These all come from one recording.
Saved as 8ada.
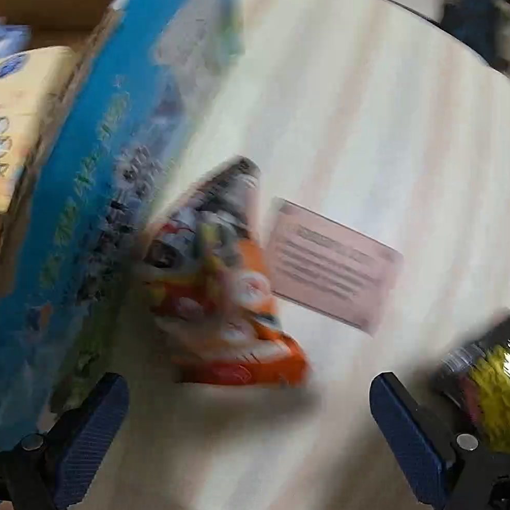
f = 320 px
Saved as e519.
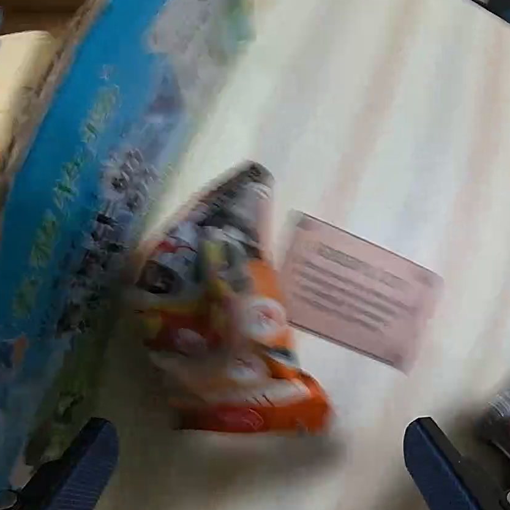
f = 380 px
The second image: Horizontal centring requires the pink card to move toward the left.
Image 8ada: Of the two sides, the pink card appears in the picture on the right.
